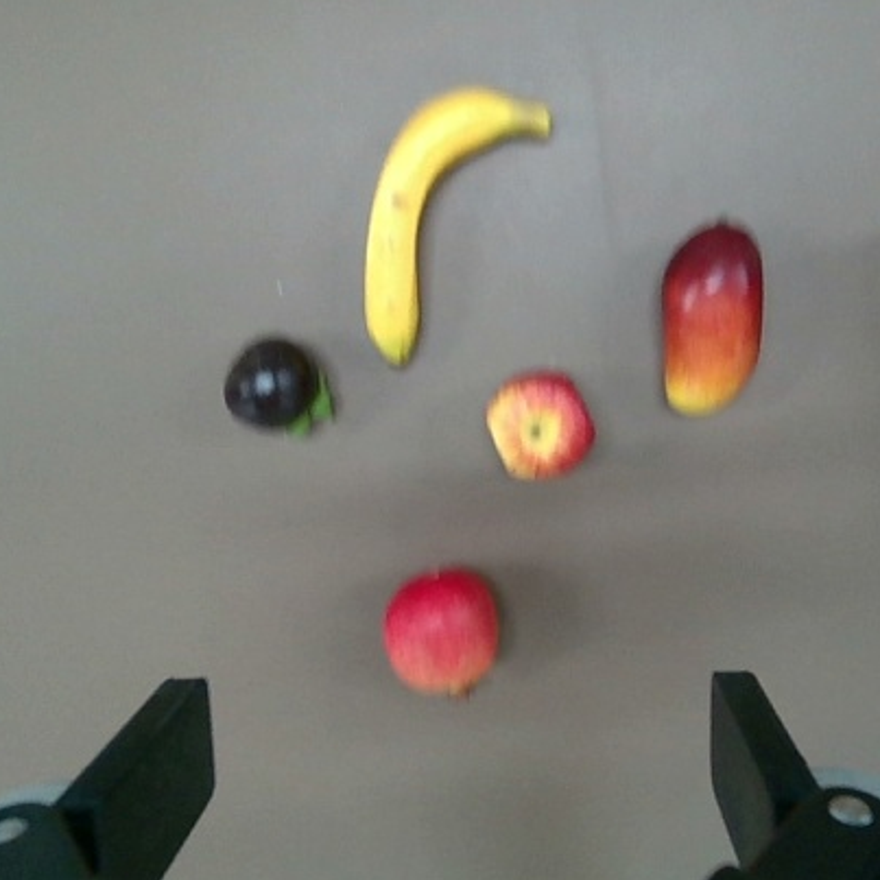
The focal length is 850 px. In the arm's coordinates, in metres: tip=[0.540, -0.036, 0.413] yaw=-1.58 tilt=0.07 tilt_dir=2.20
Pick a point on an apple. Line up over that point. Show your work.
Apple: pixel (538, 424)
Going straight down, the gripper lands at: (534, 401)
Gap right in the image ≈ 0.002 m
Gap up in the image ≈ -0.014 m
Image right, in the arm's axes = (cos(yaw), sin(yaw)) = (cos(-1.58), sin(-1.58)) = (-0.009, -1.000)
Image up, in the arm's axes = (-sin(yaw), cos(yaw)) = (1.000, -0.009)
Move = gap right * image right + gap up * image up = 0.002 * (-0.009, -1.000) + (-0.014) * (1.000, -0.009) = (-0.014, -0.002) m
Target = tip + move = (0.540, -0.036) + (-0.014, -0.002) = (0.526, -0.038) m
Distance to move = sqrt((-0.014)^2 + (-0.002)^2) = 0.014 m
Lined up before moving (within 0.02 m)? 0.014 < 0.02, so yes
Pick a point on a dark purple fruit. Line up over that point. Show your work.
Dark purple fruit: pixel (278, 383)
Going straight down, the gripper lands at: (534, 401)
Gap right in the image ≈ -0.161 m
Gap up in the image ≈ 0.013 m
Image right, in the arm's axes = (cos(yaw), sin(yaw)) = (cos(-1.58), sin(-1.58)) = (-0.009, -1.000)
Image up, in the arm's axes = (-sin(yaw), cos(yaw)) = (1.000, -0.009)
Move = gap right * image right + gap up * image up = -0.161 * (-0.009, -1.000) + 0.013 * (1.000, -0.009) = (0.014, 0.161) m
Target = tip + move = (0.540, -0.036) + (0.014, 0.161) = (0.554, 0.125) m
Distance to move = sqrt(0.014^2 + 0.161^2) = 0.162 m
Lined up before moving (within 0.02 m)? 0.162 >= 0.02, so no
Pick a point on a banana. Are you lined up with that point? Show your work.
Banana: pixel (405, 212)
Going straight down, the gripper lands at: (534, 401)
Gap right in the image ≈ -0.080 m
Gap up in the image ≈ 0.117 m
Image right, in the arm's axes = (cos(yaw), sin(yaw)) = (cos(-1.58), sin(-1.58)) = (-0.009, -1.000)
Image up, in the arm's axes = (-sin(yaw), cos(yaw)) = (1.000, -0.009)
Move = gap right * image right + gap up * image up = -0.080 * (-0.009, -1.000) + 0.117 * (1.000, -0.009) = (0.118, 0.079) m
Target = tip + move = (0.540, -0.036) + (0.118, 0.079) = (0.658, 0.043) m
Distance to move = sqrt(0.118^2 + 0.079^2) = 0.142 m
Lined up (within 0.02 m)? 0.142 >= 0.02, so no
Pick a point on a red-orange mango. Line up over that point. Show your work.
Red-orange mango: pixel (712, 317)
Going straight down, the gripper lands at: (534, 401)
Gap right in the image ≈ 0.109 m
Gap up in the image ≈ 0.049 m
Image right, in the arm's axes = (cos(yaw), sin(yaw)) = (cos(-1.58), sin(-1.58)) = (-0.009, -1.000)
Image up, in the arm's axes = (-sin(yaw), cos(yaw)) = (1.000, -0.009)
Move = gap right * image right + gap up * image up = 0.109 * (-0.009, -1.000) + 0.049 * (1.000, -0.009) = (0.048, -0.109) m
Target = tip + move = (0.540, -0.036) + (0.048, -0.109) = (0.588, -0.145) m
Distance to move = sqrt(0.048^2 + (-0.109)^2) = 0.119 m
Lined up before moving (within 0.02 m)? 0.119 >= 0.02, so no
